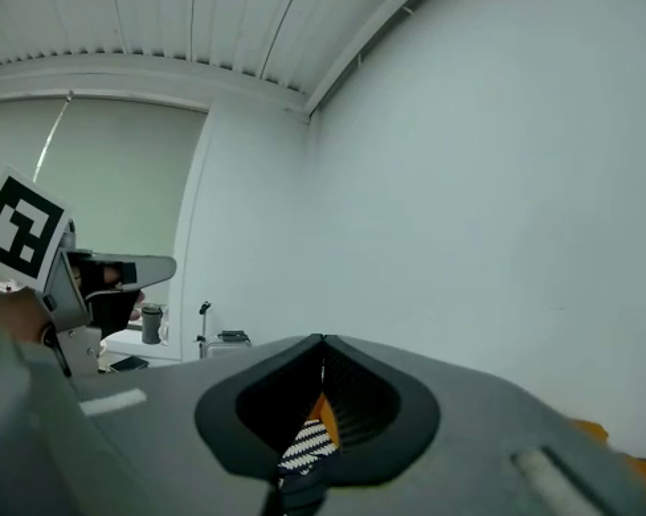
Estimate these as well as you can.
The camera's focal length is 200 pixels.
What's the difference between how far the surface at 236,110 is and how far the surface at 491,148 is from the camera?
~0.98 m
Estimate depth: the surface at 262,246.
~1.60 m
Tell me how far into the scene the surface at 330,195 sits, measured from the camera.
~1.38 m
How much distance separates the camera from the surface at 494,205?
~0.48 m
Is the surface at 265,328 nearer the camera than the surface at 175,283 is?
No
